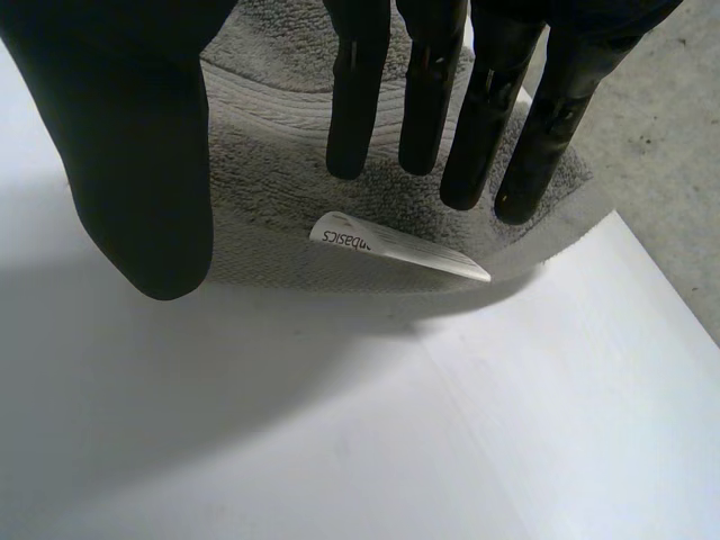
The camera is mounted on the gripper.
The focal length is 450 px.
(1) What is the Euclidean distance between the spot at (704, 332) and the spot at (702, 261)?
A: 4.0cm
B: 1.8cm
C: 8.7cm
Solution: C
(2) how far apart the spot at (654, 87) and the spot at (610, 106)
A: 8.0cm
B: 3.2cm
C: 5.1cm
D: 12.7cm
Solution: C
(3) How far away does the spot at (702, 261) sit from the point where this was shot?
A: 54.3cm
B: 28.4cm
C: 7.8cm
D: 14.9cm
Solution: A
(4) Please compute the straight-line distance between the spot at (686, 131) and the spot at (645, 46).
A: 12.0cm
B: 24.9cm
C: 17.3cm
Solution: A
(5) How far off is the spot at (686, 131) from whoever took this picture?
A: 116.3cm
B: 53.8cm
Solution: B
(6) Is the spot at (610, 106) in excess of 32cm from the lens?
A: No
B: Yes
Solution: B
